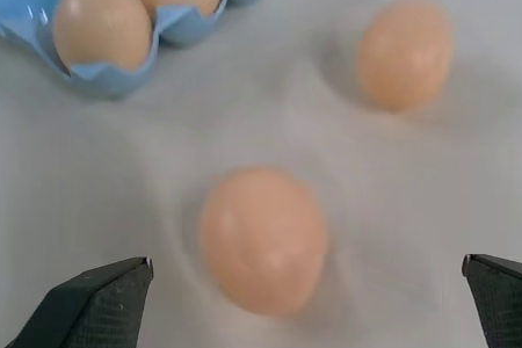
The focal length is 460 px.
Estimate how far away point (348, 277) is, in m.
0.151
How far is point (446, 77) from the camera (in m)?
0.184
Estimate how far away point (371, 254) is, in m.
0.155
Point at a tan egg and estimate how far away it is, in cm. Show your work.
Pixel: (405, 50)
Opposite edges: (357, 55), (451, 55)
Apparent size = 451 - 357 = 94 px
Actual size ~ 3.7 cm
Depth = focal length * actual size / apparent size = 460 * 3.7 / 94 = 18.1 cm
